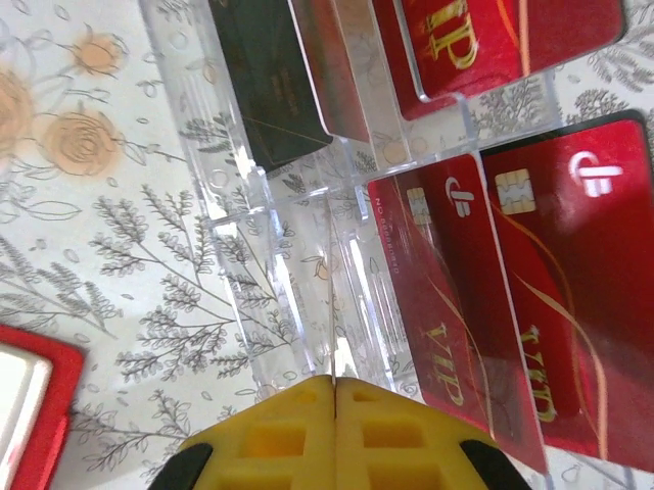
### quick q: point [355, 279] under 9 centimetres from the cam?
No.

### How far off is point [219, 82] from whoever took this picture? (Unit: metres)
It's roughly 0.175 metres from the lens.

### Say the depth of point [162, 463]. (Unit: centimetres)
The camera is 18.6 centimetres from point [162, 463].

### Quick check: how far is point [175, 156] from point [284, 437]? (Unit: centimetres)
Just about 14.0 centimetres.

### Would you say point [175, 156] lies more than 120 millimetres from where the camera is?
Yes.

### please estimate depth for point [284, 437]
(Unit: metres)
Maybe 0.073 metres.

